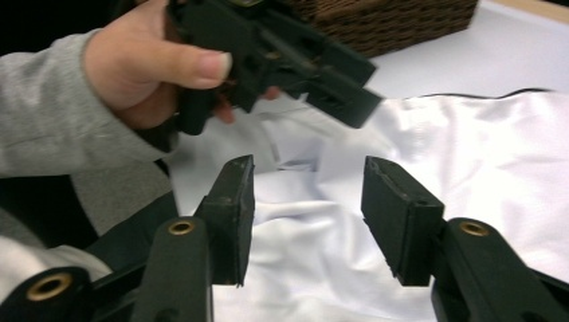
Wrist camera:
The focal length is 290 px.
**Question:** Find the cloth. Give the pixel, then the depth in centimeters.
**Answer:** (469, 154), 20.2 cm

